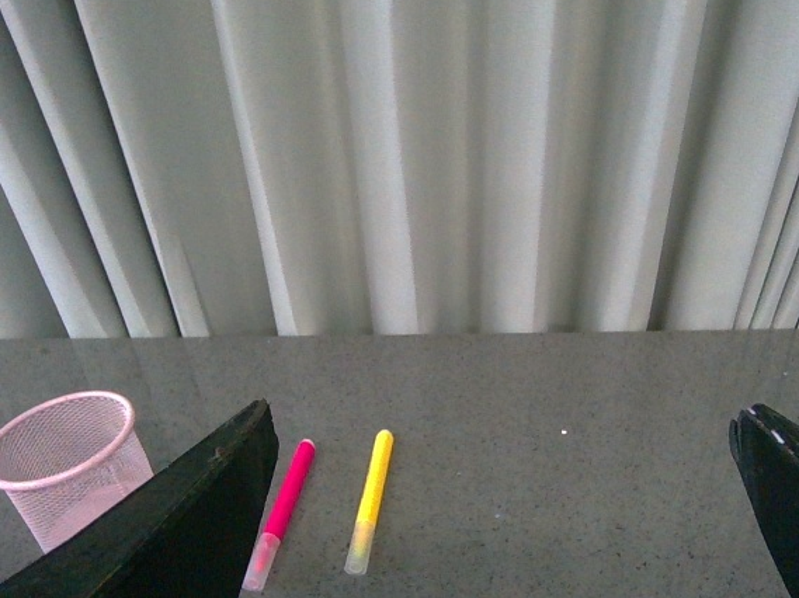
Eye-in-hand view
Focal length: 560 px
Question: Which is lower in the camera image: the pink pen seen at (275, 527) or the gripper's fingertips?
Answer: the pink pen seen at (275, 527)

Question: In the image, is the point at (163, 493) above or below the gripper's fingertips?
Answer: below

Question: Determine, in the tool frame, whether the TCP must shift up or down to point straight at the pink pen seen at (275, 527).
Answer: down

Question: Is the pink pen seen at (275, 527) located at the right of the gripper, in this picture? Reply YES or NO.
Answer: NO

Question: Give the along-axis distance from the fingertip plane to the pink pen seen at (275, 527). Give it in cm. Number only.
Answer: 19.2

